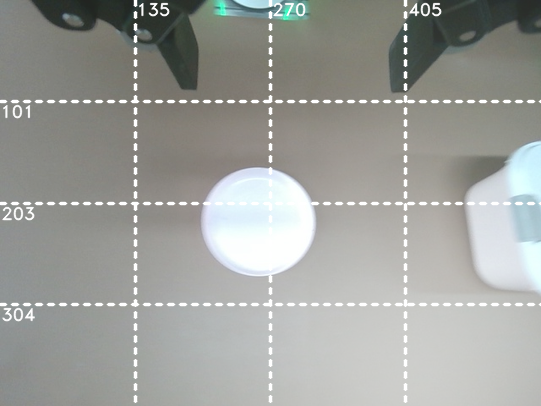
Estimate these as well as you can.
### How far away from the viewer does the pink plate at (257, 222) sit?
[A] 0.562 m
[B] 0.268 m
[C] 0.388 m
[A]

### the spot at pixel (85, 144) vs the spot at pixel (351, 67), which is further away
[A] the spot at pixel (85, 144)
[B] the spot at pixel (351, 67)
[B]

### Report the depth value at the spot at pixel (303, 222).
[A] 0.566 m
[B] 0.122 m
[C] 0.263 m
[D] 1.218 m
[A]

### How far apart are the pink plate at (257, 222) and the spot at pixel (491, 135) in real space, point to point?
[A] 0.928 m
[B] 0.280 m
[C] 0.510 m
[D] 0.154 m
[C]

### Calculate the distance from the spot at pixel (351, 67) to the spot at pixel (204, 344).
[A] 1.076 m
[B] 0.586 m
[B]

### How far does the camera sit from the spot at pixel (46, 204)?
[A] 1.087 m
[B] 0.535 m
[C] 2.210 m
[B]

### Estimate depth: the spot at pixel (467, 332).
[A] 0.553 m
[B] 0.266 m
[A]

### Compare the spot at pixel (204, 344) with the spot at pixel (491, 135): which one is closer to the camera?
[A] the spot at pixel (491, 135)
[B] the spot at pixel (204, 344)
[B]

